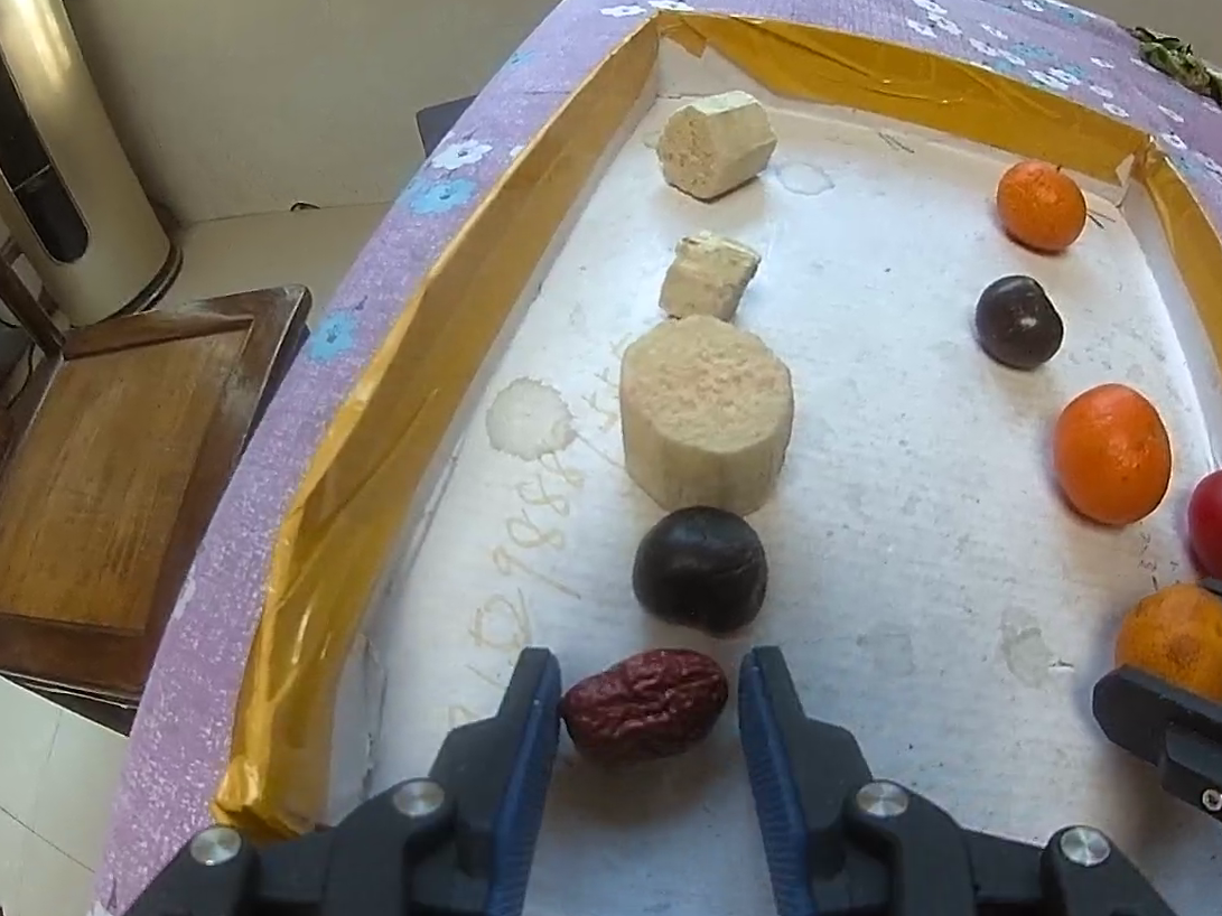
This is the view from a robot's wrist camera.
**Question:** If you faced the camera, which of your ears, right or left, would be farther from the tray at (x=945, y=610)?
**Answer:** right

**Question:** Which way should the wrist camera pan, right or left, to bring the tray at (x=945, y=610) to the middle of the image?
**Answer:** right

